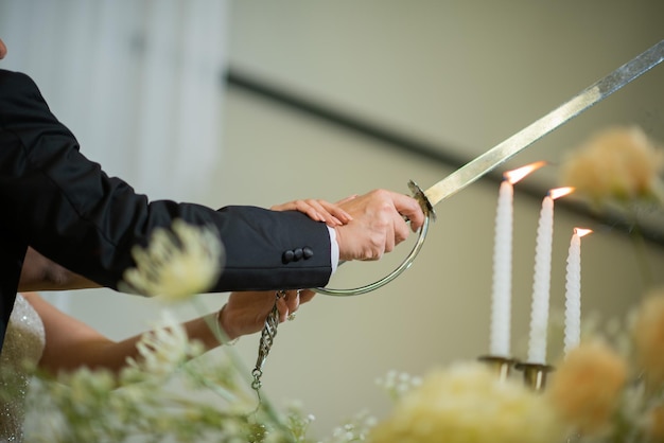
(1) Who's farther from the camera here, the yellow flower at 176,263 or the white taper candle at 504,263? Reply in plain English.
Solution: The white taper candle sits farther back.
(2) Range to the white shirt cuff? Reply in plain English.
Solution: Looks like 189 centimetres.
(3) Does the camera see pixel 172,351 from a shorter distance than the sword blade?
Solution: yes
